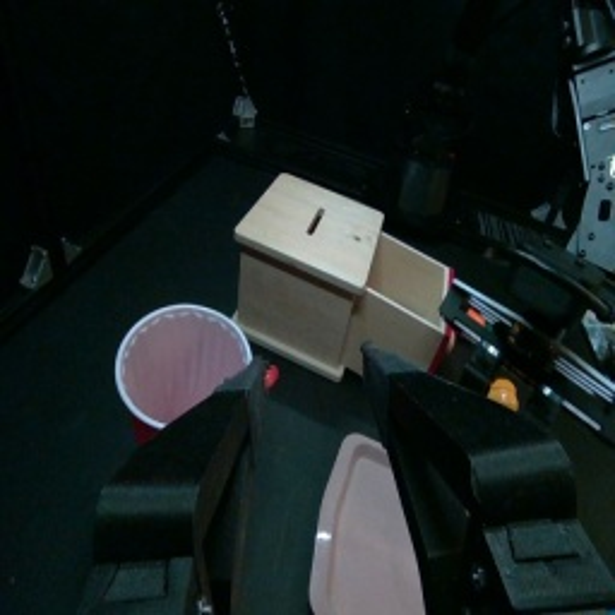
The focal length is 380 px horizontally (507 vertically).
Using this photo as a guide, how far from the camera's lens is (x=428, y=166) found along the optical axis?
2.187 feet

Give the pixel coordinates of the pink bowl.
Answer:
(181, 368)

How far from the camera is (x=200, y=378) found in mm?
328

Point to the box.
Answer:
[313,263]
